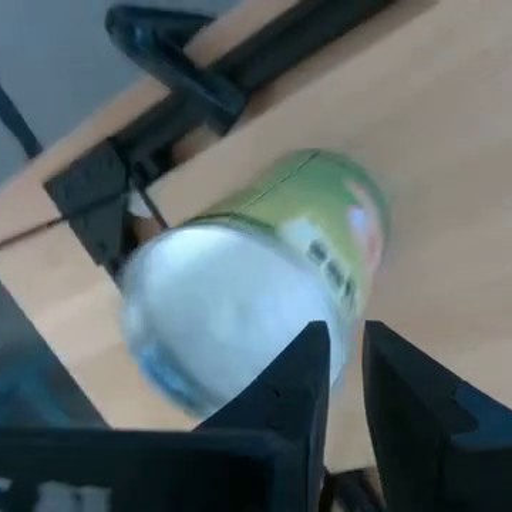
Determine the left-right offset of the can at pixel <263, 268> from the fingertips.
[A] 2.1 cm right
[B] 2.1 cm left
[B] 2.1 cm left
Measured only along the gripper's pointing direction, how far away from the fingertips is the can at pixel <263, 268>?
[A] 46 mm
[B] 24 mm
[B] 24 mm
